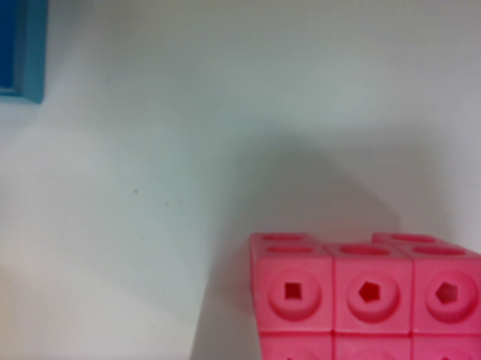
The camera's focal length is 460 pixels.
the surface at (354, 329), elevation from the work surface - 3.9 cm
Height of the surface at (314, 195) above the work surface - 0.0 cm
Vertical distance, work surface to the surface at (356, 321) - 3.9 cm
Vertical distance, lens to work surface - 15.0 cm
